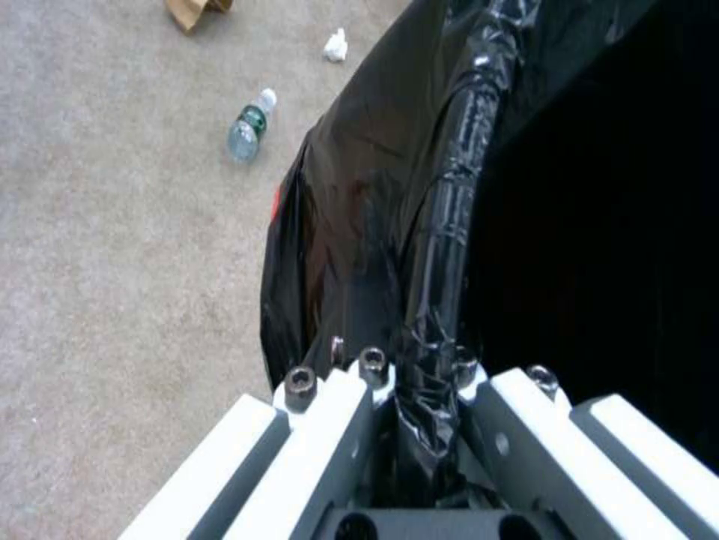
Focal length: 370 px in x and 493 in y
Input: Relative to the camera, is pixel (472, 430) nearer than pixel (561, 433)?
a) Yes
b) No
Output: b
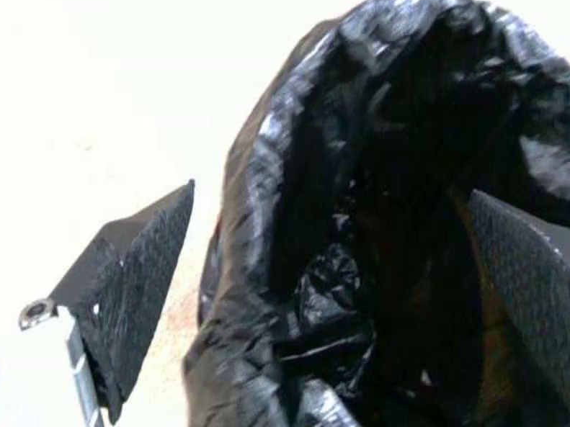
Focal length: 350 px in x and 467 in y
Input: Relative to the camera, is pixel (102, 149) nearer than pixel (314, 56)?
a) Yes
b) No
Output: b
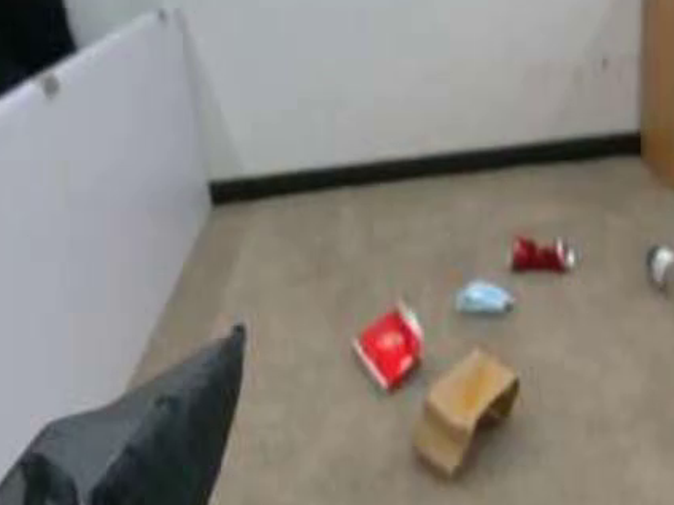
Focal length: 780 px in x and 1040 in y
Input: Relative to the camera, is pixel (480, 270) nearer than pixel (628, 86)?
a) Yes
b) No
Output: a
